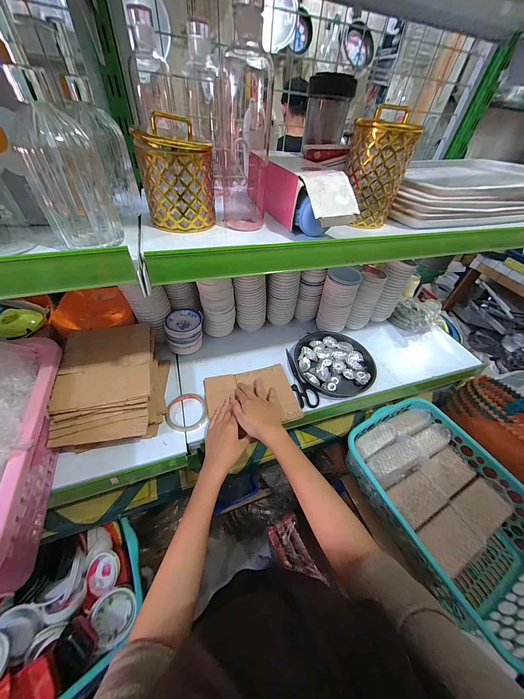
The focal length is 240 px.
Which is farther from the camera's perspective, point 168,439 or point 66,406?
point 168,439

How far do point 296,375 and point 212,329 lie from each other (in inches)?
10.45

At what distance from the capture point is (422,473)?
2.029ft

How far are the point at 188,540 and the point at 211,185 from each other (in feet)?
1.759

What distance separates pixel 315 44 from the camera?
1.715 m

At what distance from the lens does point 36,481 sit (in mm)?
378

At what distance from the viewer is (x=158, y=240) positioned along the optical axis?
0.335 meters

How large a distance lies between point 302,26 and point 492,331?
8.767ft

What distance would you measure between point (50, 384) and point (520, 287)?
8.550ft

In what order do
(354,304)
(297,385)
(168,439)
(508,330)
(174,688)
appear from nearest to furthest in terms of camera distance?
(174,688)
(168,439)
(297,385)
(354,304)
(508,330)

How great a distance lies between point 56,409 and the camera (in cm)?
42.2

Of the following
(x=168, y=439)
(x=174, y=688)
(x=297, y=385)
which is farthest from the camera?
(x=297, y=385)

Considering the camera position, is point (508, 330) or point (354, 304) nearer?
point (354, 304)

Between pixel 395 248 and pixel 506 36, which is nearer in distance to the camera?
pixel 395 248

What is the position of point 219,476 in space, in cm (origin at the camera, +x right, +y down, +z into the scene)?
(-7.6, 22.7, 42.6)

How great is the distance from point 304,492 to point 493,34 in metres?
1.103

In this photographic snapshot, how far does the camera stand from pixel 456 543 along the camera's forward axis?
1.697 ft

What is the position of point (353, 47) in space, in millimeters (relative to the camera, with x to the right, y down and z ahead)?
(664, -2189, 1737)

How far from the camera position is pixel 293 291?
69.5 cm

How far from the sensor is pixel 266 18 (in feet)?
5.256

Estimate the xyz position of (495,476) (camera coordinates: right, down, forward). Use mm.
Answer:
(588, 321, 603)

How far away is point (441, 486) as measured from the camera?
1.967 ft

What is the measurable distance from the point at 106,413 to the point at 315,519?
0.415 m
